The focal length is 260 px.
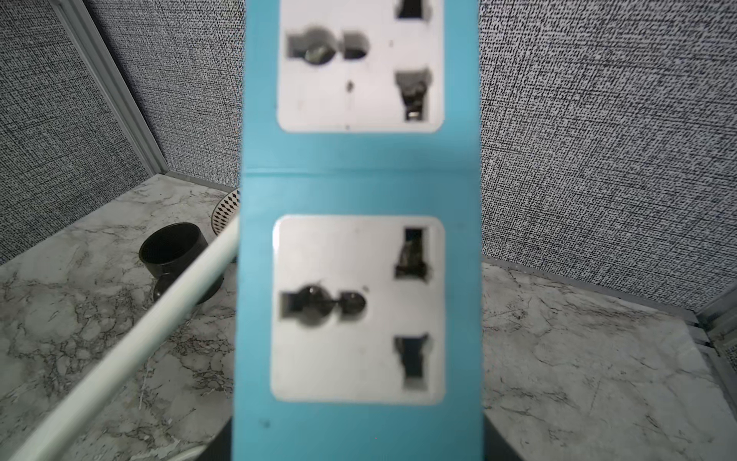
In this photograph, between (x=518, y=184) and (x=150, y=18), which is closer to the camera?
(x=518, y=184)

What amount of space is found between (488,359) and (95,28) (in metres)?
0.982

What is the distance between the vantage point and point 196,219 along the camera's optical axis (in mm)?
599

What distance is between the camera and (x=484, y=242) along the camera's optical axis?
46.8 centimetres

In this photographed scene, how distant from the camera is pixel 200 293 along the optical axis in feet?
0.272

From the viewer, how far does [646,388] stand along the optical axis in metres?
0.332

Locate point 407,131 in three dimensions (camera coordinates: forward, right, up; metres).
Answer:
(0.061, 0.011, 0.021)

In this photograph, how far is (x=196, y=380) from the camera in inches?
13.57

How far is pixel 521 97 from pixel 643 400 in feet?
1.275

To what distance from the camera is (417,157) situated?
2.39 inches

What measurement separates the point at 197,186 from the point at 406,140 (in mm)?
791

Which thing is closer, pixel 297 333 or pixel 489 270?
pixel 297 333

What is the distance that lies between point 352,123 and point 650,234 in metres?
0.495

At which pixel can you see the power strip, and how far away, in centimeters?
(359, 179), 6.0 centimeters

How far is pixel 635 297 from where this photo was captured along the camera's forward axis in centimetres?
40.7

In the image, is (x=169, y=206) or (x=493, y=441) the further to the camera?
(x=169, y=206)

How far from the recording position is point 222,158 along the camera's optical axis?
2.084ft

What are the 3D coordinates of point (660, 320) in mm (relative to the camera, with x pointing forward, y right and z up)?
(393, 461, -137)
